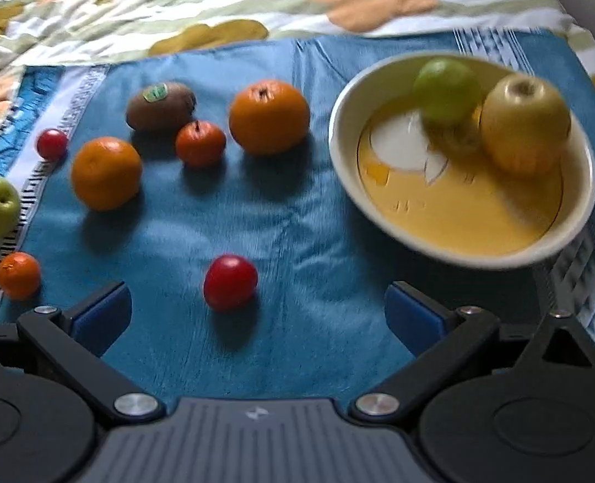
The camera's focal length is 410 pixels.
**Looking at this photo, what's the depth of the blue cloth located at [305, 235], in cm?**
27.3 centimetres.

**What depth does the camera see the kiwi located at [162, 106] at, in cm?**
32.0 centimetres.

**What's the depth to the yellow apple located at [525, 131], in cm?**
23.9 centimetres.

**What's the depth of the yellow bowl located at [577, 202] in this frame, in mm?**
236 millimetres.

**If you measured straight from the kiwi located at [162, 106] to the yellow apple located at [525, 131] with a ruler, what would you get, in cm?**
28.4 centimetres.

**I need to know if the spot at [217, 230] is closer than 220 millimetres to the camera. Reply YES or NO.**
NO.

